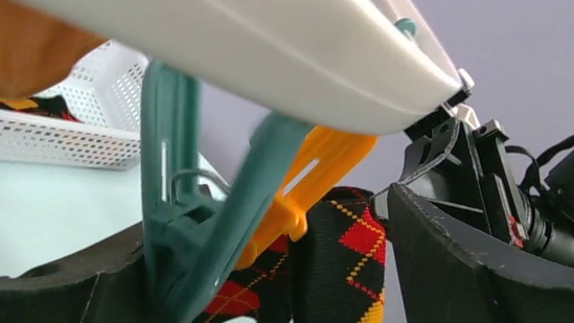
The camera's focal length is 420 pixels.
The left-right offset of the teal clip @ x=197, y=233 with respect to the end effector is 2 centimeters left.
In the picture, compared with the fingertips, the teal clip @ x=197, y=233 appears lower.
